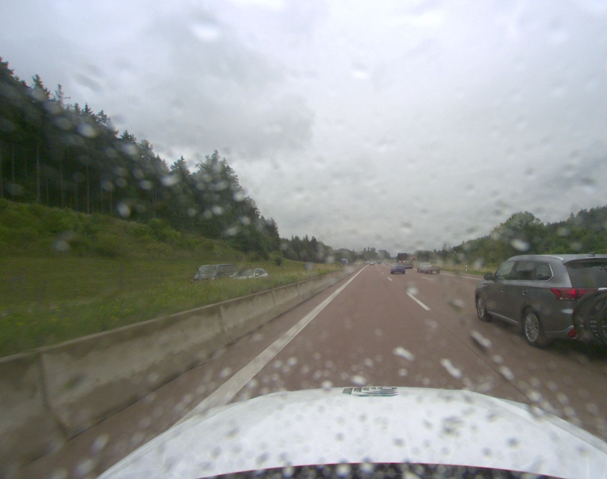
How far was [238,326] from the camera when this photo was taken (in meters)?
7.39

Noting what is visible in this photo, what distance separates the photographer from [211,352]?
5936 mm

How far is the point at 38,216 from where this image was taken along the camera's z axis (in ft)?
160

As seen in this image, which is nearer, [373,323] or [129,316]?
[129,316]

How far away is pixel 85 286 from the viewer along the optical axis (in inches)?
1373

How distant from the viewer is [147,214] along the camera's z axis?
83.8 meters

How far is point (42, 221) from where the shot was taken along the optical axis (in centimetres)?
4923

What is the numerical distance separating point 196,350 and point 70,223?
53.9 meters

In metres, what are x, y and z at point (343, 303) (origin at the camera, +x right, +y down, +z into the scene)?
(1.61, 2.42, 12.50)

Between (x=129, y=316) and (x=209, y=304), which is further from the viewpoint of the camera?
(x=209, y=304)

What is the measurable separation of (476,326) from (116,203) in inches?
3309

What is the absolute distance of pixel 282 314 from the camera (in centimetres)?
1024

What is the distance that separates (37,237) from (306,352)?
45.5 meters

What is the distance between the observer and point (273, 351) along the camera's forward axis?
5955mm

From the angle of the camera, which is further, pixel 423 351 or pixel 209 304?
pixel 209 304

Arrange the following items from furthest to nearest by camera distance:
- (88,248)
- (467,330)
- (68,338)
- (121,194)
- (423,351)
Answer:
(121,194), (88,248), (467,330), (423,351), (68,338)

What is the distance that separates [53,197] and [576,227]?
10631 centimetres

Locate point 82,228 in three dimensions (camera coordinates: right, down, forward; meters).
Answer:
(-30.82, -1.35, 55.11)

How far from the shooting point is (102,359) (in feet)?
13.1

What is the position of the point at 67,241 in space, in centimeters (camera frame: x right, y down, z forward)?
(-2680, 40, 4508)

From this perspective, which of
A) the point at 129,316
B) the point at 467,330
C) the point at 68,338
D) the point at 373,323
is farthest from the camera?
the point at 373,323

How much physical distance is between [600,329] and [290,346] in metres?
4.91

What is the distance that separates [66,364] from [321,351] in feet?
11.3
